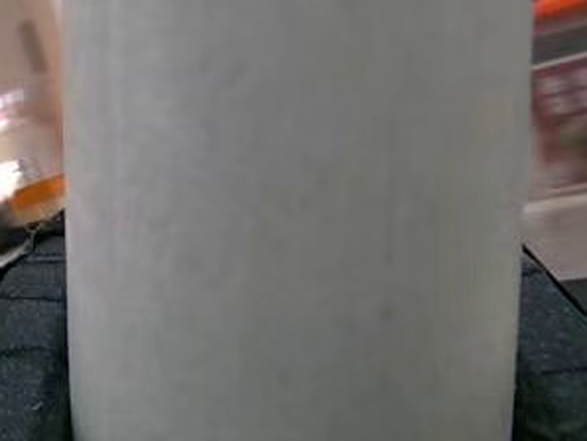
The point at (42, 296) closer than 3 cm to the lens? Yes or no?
No
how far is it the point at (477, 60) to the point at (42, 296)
4.2 cm
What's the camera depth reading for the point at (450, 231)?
5.8 cm
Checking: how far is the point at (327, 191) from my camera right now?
5.5 cm
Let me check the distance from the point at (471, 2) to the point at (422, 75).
0.6 cm
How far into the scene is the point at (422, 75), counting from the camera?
5.6 cm
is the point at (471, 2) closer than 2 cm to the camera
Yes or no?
No
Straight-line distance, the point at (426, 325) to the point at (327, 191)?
1.2 cm
